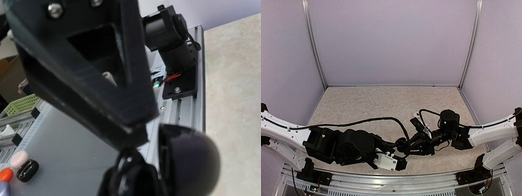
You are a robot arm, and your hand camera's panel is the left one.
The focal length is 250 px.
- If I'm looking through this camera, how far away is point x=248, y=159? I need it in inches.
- I'd estimate 11.5in.
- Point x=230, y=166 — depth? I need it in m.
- I'd say 0.299m.
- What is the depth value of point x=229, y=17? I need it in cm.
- Maybe 64.9cm.
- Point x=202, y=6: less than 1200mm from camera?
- yes
